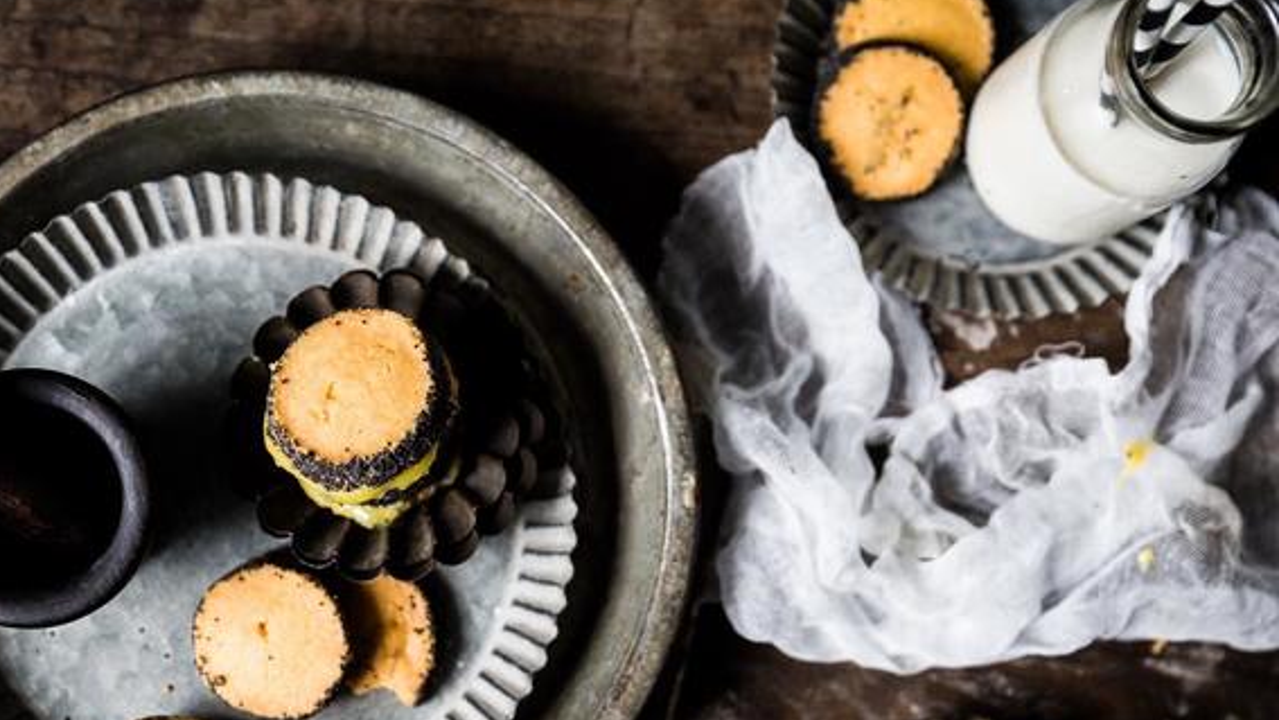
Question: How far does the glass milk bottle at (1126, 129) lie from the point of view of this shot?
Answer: 64.1cm

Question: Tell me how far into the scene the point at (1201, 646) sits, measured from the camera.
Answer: 72.1cm

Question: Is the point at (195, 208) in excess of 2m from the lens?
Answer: no

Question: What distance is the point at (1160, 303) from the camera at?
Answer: 70.2cm

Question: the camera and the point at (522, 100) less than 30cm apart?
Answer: no

